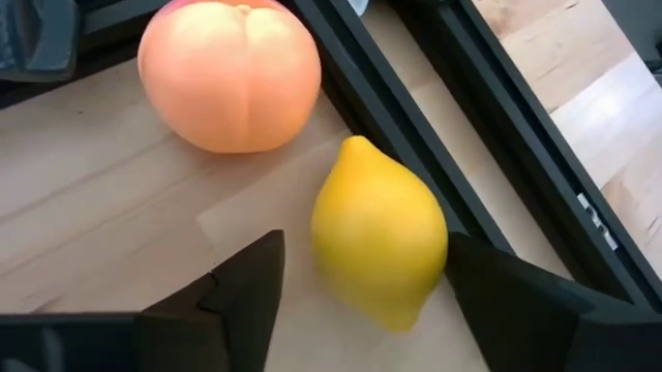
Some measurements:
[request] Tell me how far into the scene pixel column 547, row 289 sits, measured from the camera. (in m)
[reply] The camera is 0.068 meters from pixel column 547, row 289.
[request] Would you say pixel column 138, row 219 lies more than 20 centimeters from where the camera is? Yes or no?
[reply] no
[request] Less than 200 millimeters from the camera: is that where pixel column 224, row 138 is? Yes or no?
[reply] yes
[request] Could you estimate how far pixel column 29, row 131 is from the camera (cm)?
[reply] Pixel column 29, row 131 sits about 11.6 centimeters away.
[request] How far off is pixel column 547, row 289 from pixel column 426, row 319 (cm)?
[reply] I get 7.7 centimeters.
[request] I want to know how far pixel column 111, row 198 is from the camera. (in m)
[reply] Roughly 0.118 meters.
